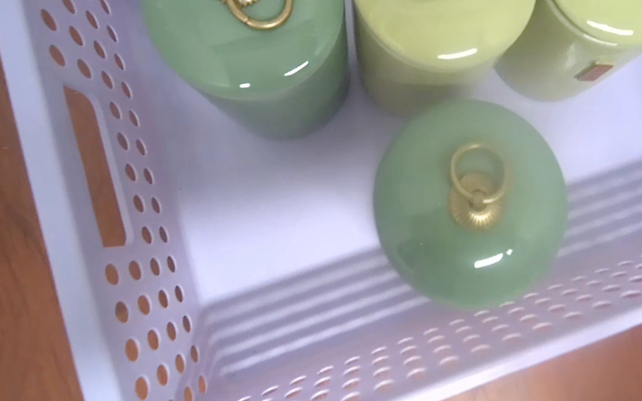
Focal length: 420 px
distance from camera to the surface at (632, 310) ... 15.1 cm
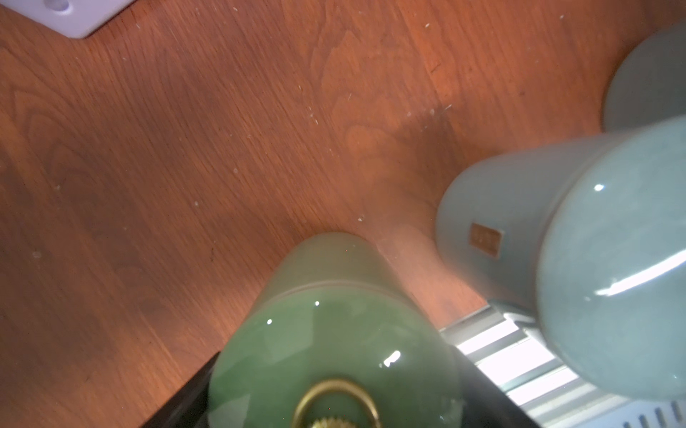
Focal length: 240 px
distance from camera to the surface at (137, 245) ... 15.4 cm
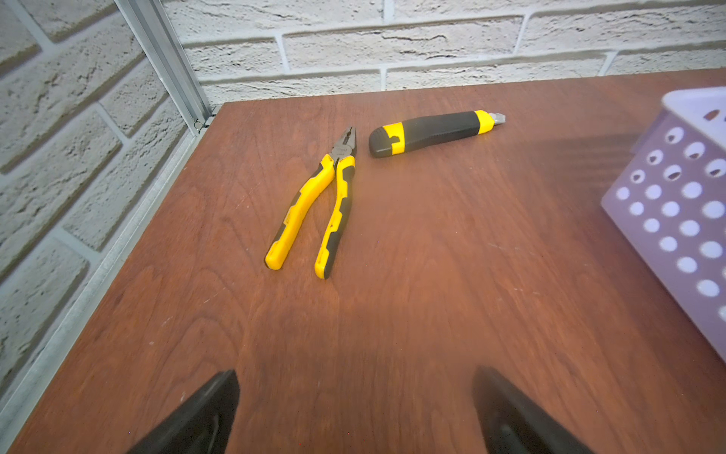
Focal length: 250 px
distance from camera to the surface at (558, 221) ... 20.7 cm
